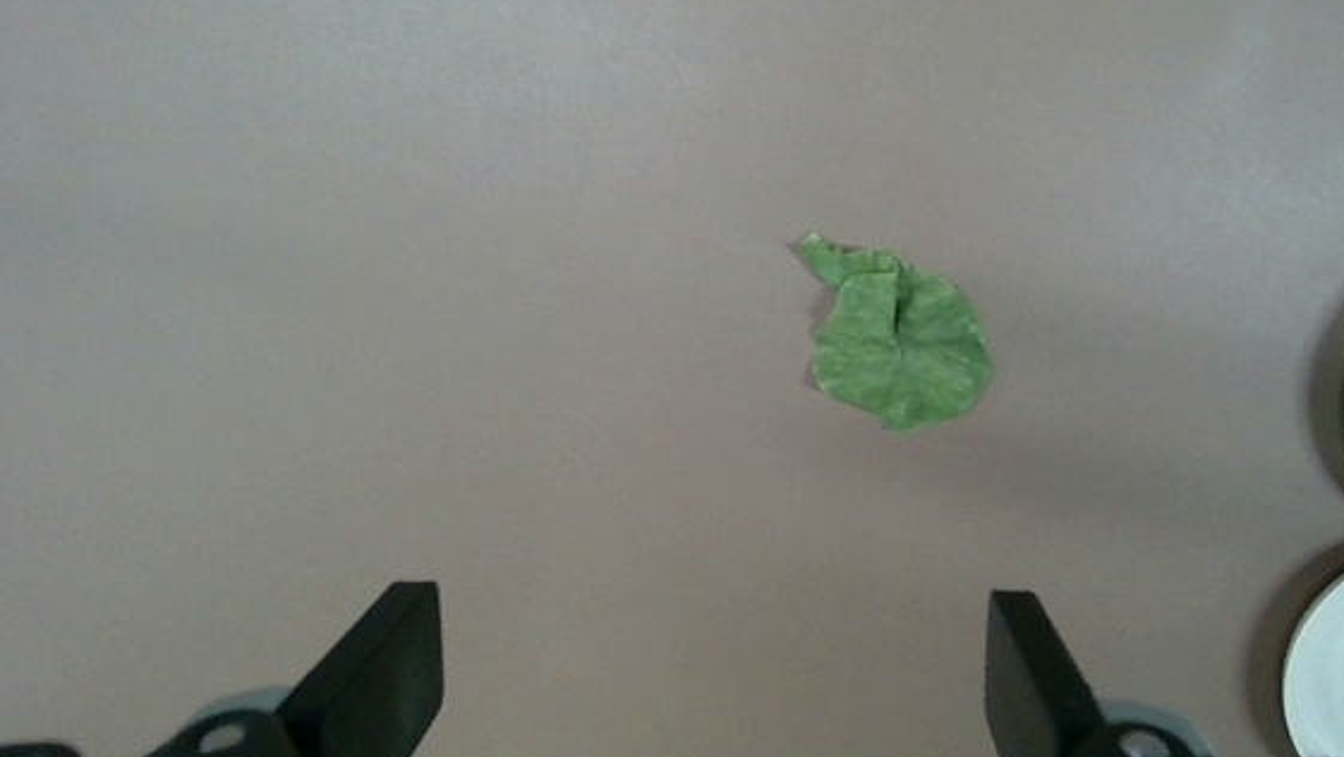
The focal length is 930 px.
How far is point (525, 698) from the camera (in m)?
0.642
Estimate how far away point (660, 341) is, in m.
0.608
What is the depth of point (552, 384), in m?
0.612
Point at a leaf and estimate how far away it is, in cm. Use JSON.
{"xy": [901, 353], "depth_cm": 59.9}
